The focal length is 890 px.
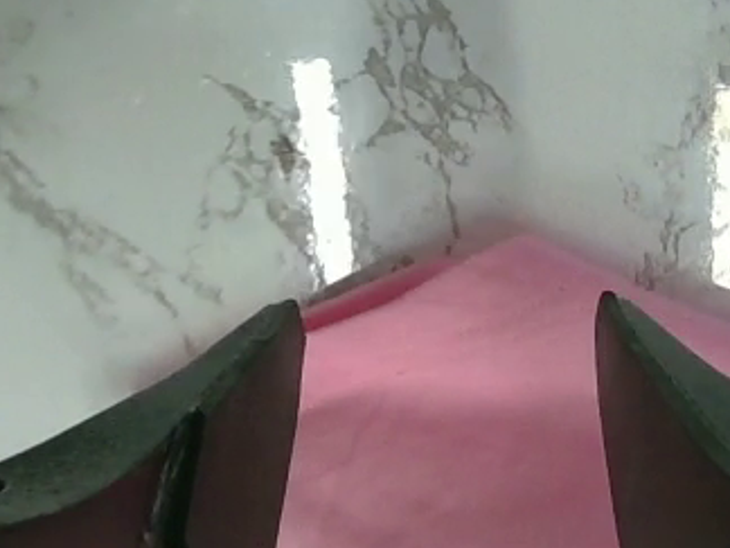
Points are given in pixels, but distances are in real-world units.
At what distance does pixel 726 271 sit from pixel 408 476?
9.5cm

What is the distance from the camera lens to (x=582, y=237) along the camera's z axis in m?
0.202

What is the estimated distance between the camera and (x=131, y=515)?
2.98 inches

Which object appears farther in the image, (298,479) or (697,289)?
(298,479)

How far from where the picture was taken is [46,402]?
0.238 metres

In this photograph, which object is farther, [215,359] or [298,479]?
[298,479]

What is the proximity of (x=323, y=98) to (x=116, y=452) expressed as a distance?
0.408ft

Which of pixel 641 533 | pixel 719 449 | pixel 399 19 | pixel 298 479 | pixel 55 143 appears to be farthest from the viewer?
pixel 298 479

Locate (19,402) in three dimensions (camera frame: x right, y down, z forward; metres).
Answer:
(-0.089, 0.033, 0.239)

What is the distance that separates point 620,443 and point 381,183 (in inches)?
3.75

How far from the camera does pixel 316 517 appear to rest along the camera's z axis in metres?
0.240

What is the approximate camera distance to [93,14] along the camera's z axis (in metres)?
0.198

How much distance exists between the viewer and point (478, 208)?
203 millimetres

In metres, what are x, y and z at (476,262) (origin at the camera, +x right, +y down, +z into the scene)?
(0.026, -0.003, 0.205)

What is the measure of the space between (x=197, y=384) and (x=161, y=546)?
0.091 ft

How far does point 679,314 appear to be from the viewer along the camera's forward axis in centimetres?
20.1

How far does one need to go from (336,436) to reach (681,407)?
0.470 feet

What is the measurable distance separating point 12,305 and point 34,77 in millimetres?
58

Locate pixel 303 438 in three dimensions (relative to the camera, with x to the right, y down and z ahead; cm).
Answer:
(-1.5, 4.2, 23.1)

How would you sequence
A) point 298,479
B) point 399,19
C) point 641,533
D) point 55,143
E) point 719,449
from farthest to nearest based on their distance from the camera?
point 298,479
point 55,143
point 399,19
point 641,533
point 719,449

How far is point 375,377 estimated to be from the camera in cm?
21.9

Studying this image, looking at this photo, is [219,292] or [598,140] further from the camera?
[219,292]

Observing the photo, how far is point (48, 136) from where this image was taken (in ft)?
0.691
